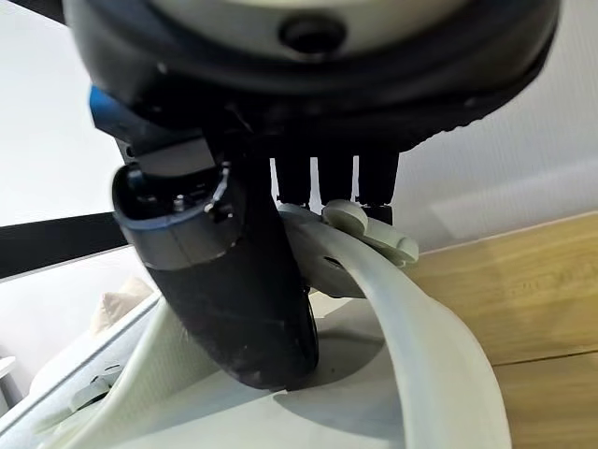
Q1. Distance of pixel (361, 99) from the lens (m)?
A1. I'd estimate 0.051 metres.

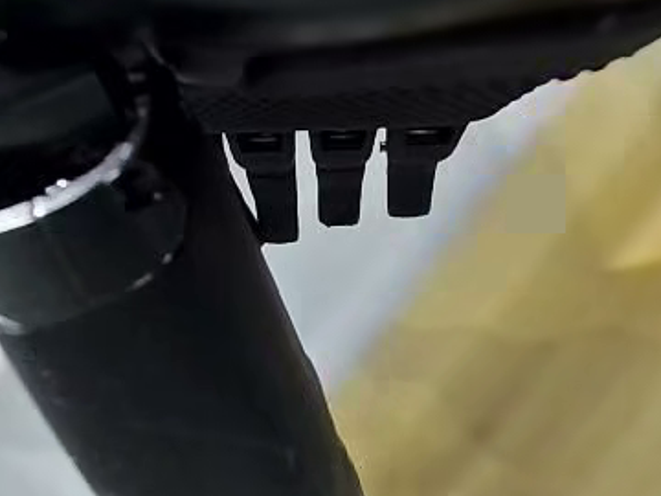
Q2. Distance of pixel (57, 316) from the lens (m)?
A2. I'd estimate 0.055 metres.

